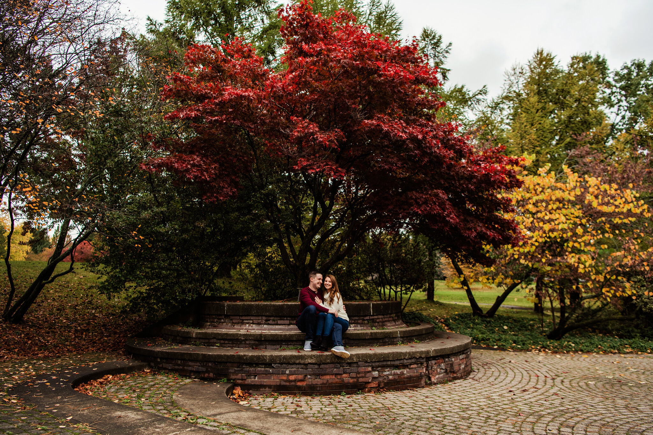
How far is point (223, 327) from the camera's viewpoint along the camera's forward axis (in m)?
7.23

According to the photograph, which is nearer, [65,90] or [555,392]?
[555,392]

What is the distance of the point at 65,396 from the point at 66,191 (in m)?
5.05

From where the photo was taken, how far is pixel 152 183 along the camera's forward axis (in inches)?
315

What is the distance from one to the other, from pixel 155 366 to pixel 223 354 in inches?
54.1

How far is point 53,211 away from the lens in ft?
24.3

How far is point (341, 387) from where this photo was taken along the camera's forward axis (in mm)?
5875

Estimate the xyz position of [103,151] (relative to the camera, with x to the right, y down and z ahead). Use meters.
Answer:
(-4.35, -1.28, 7.90)

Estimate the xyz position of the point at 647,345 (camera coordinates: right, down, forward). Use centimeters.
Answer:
(940, 374, 1185)

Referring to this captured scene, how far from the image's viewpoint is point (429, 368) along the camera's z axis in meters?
6.58

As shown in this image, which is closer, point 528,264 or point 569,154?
point 528,264

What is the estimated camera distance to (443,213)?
673 centimetres

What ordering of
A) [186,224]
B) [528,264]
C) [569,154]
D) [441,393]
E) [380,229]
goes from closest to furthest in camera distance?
[441,393] → [186,224] → [380,229] → [528,264] → [569,154]

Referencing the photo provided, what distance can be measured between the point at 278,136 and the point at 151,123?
296 centimetres

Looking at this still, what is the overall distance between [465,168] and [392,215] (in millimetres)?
1531

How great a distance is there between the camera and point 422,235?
1262 cm

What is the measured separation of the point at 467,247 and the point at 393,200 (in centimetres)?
176

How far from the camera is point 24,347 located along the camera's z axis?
8.02 m

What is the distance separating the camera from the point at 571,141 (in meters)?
20.5

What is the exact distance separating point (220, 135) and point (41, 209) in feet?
11.5

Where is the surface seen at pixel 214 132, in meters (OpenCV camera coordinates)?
(-2.19, -1.65, 7.89)

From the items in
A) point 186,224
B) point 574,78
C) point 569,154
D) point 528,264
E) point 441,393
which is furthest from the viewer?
point 574,78

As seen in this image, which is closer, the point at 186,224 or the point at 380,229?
the point at 186,224
